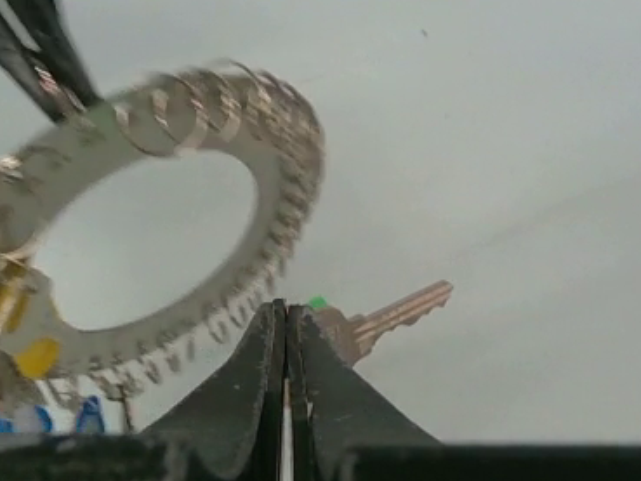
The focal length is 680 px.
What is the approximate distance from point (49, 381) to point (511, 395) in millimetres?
279

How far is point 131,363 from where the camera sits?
234 millimetres

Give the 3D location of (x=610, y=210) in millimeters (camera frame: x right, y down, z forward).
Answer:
(208, -21, 494)

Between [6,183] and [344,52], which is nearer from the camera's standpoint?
[6,183]

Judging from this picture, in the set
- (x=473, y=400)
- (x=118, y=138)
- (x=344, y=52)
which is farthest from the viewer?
(x=344, y=52)

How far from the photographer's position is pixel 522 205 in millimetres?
494

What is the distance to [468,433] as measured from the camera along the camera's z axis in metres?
0.392

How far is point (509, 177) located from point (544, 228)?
0.160ft

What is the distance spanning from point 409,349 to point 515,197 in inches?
5.99

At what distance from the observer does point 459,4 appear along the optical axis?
0.633m

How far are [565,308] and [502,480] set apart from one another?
0.438 meters

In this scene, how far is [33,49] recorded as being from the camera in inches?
6.68

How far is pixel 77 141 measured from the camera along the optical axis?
0.183 m

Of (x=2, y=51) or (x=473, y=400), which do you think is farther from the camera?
(x=473, y=400)

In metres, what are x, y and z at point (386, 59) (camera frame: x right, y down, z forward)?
(0.056, -0.154, 0.581)

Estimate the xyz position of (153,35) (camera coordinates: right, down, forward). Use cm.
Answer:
(-14.6, -18.0, 58.9)

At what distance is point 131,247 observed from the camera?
1.500ft

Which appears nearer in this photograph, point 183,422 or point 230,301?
point 183,422

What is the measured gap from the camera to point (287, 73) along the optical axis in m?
0.566

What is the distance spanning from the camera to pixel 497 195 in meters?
0.499

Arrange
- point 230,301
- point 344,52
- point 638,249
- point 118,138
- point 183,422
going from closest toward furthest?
point 183,422
point 118,138
point 230,301
point 638,249
point 344,52

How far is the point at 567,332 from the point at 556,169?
141 millimetres

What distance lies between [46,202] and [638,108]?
0.511m
